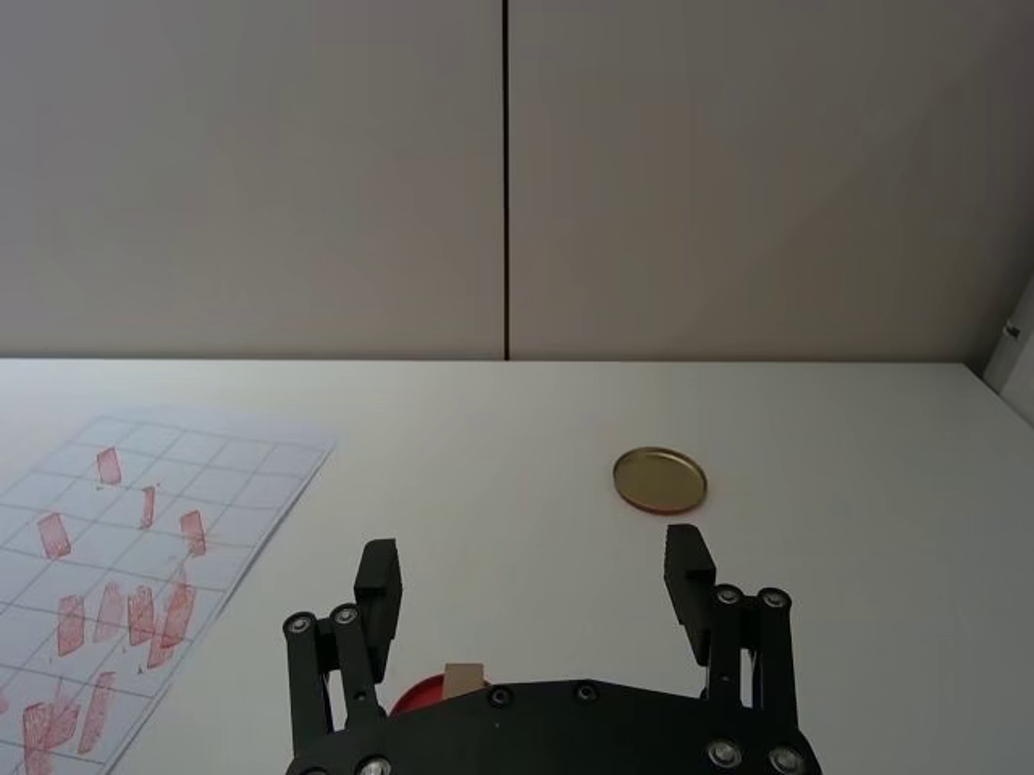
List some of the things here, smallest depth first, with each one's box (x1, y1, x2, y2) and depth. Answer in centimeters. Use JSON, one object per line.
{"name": "red round lid", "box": [391, 673, 444, 717], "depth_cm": 32.2}
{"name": "white grid paper sheet", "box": [0, 407, 334, 775], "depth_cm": 39.8}
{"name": "gold jar lid", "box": [612, 447, 708, 515], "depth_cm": 45.5}

